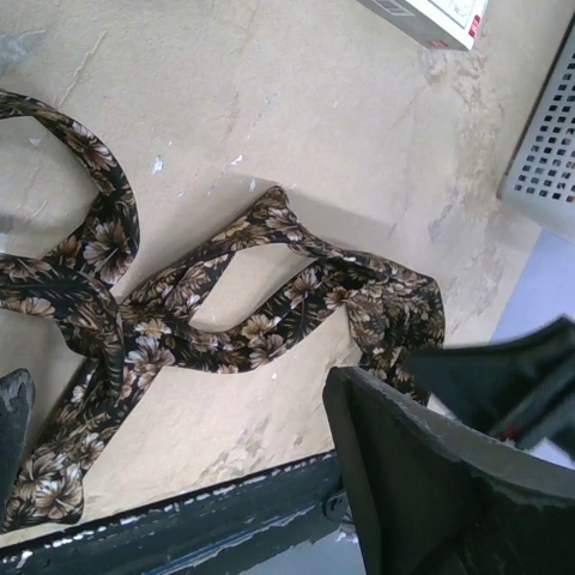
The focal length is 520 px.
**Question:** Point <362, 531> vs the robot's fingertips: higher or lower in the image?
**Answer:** In the image, point <362, 531> appears lower than the robot's fingertips.

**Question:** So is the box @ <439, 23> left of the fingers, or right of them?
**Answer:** Right, judging by the image.

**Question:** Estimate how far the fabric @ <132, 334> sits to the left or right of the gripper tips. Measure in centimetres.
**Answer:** Estimate: 3.3 centimetres to the left.

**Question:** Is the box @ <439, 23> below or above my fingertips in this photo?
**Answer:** In the photo, the box @ <439, 23> is above the fingertips.

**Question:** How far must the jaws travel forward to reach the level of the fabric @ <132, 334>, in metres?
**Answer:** Looks like 0.074 metres.

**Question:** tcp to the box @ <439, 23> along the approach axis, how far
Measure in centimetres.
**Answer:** Something like 24.6 centimetres.

